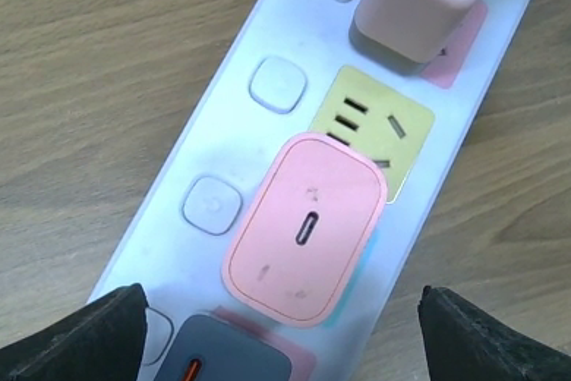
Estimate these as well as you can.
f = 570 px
Prompt: On the screen, which way vertically is the pink adapter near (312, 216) from the white power strip? Up or down?
Response: down

Prompt: Estimate the width of the pink adapter: is it below 1 cm?
Response: no

